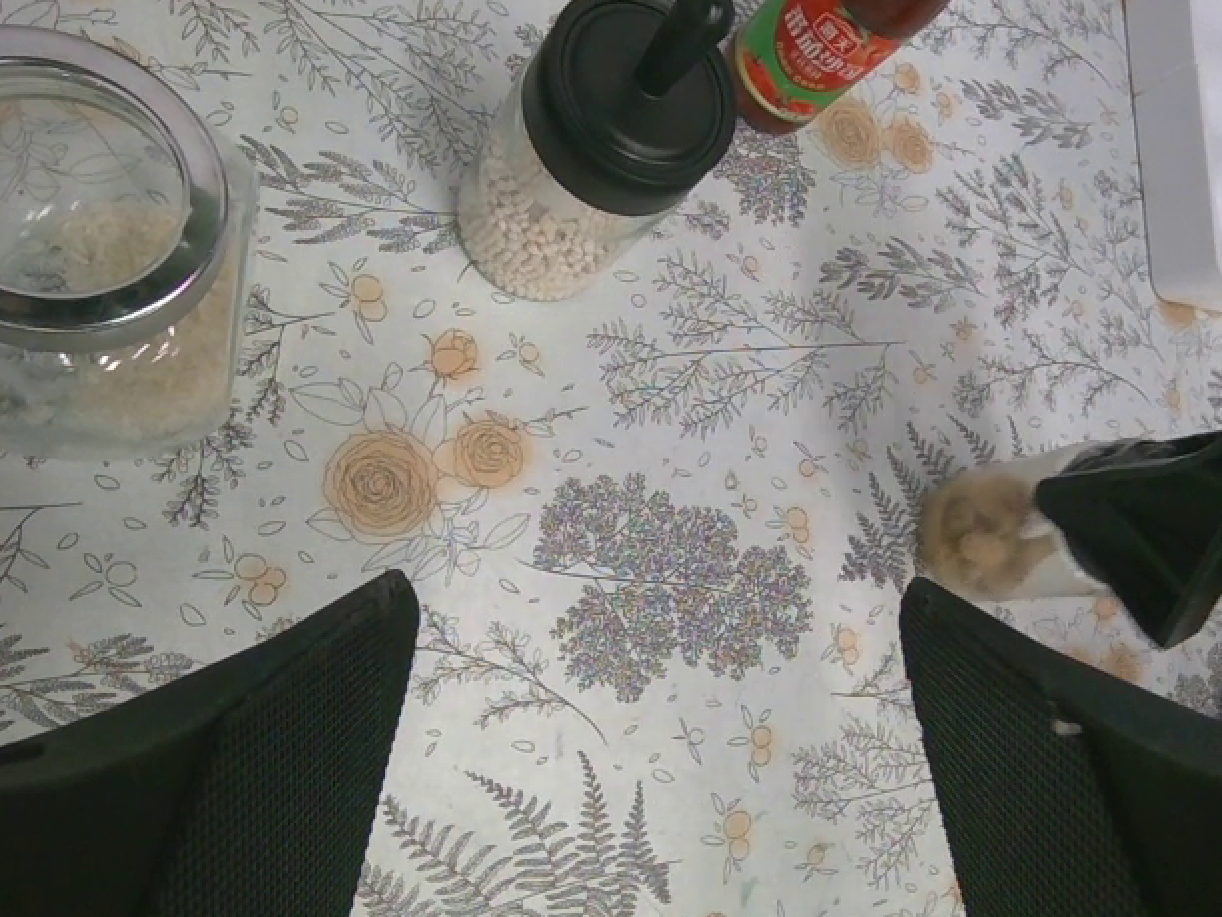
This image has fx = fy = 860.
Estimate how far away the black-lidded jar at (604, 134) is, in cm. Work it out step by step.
Actual size ≈ 5.9 cm
Endpoints: (520, 79), (690, 191)
Size in the image = √((690 - 520)² + (191 - 79)²) = 204 px
Depth = focal length × actual size / size in the image = 860 × 5.9 / 204 = 24.9 cm
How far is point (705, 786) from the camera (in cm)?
35.0
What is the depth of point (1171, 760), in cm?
7.3
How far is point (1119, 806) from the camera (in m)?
0.08
